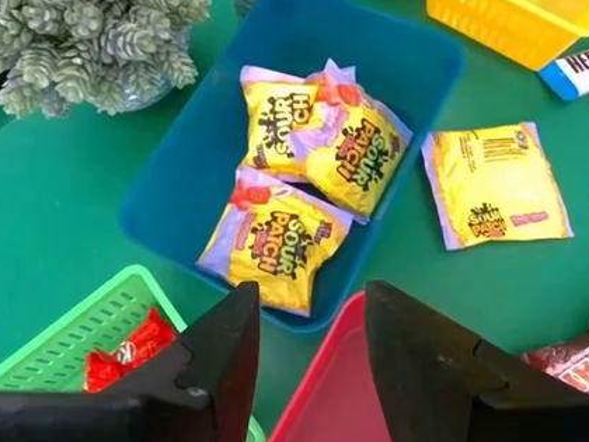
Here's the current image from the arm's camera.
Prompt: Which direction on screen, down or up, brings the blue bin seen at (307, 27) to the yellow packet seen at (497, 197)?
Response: Down.

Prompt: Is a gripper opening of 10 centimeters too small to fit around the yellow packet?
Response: No.

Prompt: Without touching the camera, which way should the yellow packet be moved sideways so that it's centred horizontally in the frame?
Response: Left.

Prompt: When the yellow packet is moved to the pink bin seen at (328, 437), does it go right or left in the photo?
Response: Left.

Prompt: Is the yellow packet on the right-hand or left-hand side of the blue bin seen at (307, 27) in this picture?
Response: Right.

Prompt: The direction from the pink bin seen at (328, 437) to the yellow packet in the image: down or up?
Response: Up.

